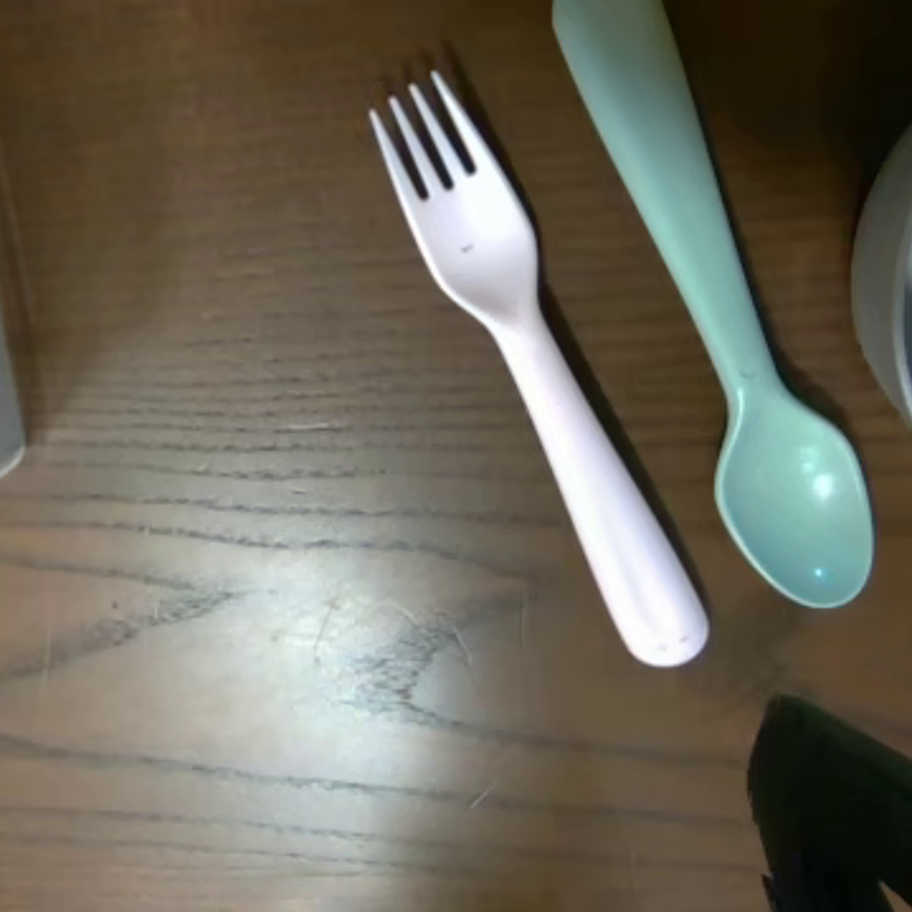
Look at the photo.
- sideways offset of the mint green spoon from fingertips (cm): right by 10.7
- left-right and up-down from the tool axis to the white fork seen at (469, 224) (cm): right by 2.8 / up by 4.0
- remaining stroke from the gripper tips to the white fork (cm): 12.6
